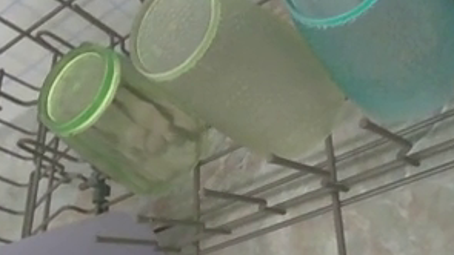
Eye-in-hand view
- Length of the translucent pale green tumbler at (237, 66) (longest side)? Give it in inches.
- around 5.1 inches
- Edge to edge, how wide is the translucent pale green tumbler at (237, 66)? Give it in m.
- around 0.067 meters
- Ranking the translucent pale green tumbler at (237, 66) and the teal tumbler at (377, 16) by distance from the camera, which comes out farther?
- the translucent pale green tumbler
